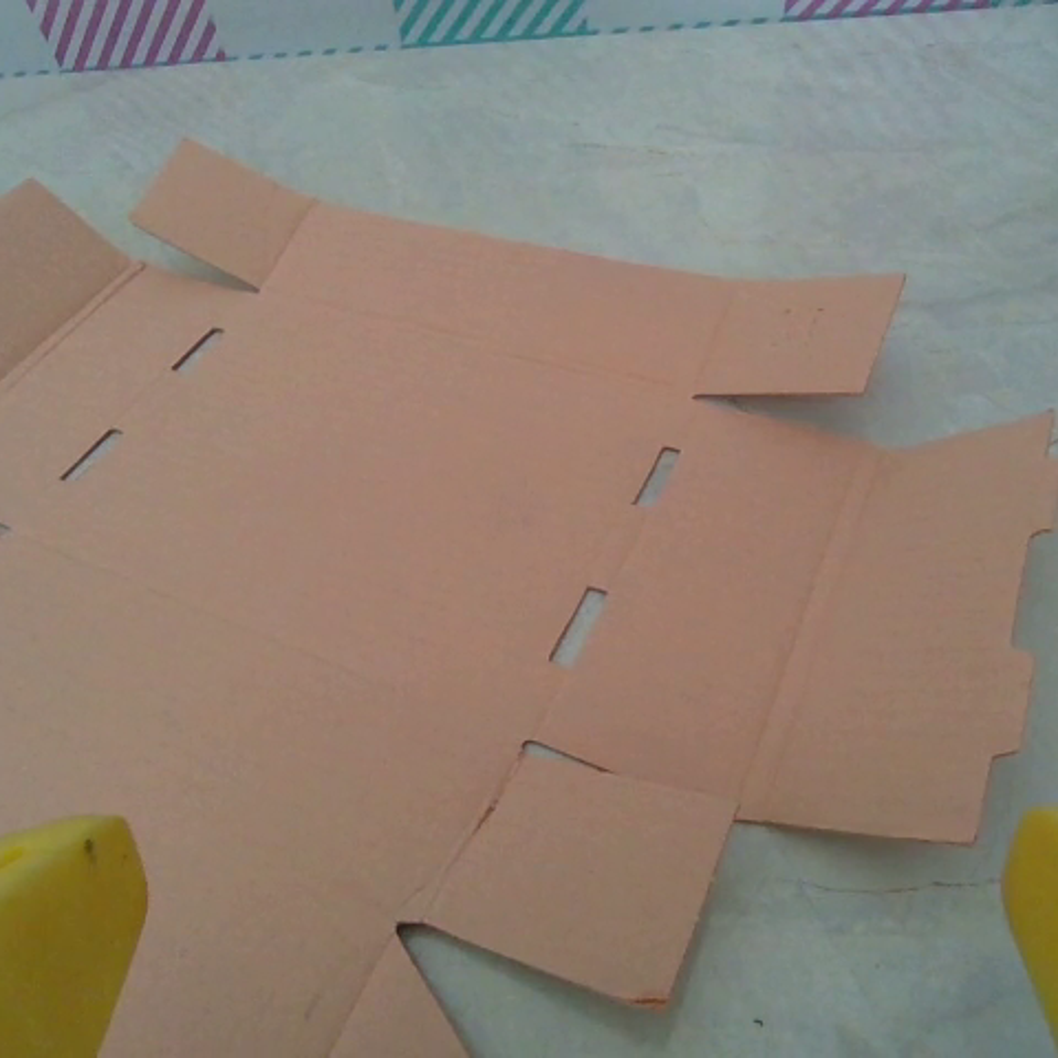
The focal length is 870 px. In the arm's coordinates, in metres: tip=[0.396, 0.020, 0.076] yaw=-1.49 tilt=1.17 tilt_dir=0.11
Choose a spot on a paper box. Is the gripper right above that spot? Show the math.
Paper box: pixel (415, 571)
Where the gripper would land: (600, 988)
Error right in the picture ≈ -0.039 m
Error up in the picture ≈ 0.088 m
Picture right, in the arm's axes = (cos(yaw), sin(yaw)) = (cos(-1.49), sin(-1.49)) = (0.081, -0.997)
Picture up, in the arm's axes = (-sin(yaw), cos(yaw)) = (0.997, 0.081)
Move = error right * picture right + error up * picture up = -0.039 * (0.081, -0.997) + 0.088 * (0.997, 0.081) = (0.085, 0.046) m
Goal = tip + move = (0.396, 0.020) + (0.085, 0.046) = (0.481, 0.066) m
Distance to move = sqrt(0.085^2 + 0.046^2) = 0.097 m
Lined up (within 0.02 m)? 0.097 >= 0.02, so no
